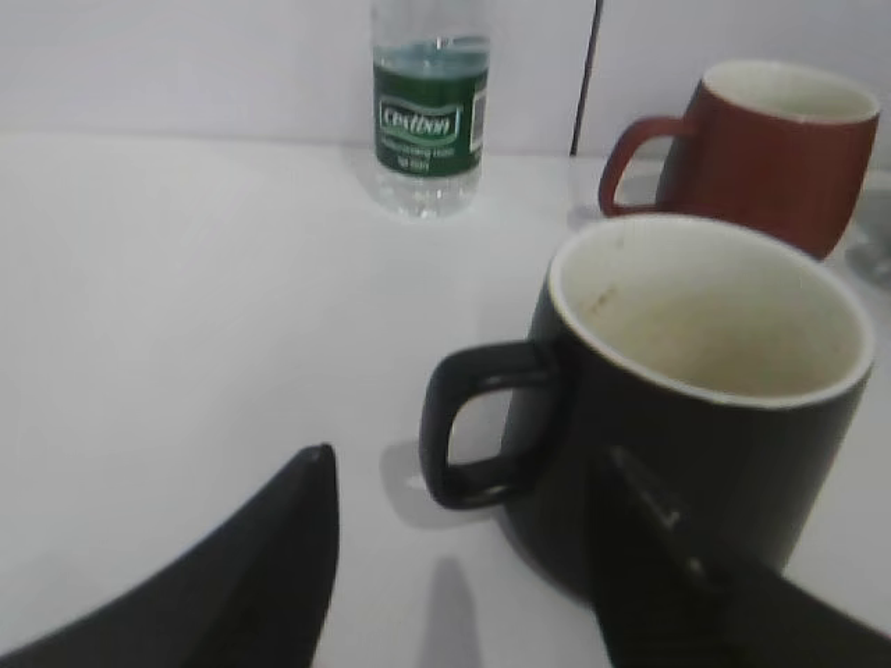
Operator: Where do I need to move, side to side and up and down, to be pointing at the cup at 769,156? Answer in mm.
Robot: right by 137, then up by 28
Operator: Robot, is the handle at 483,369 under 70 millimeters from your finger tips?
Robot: yes
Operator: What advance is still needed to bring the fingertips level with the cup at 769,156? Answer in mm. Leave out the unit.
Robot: 204
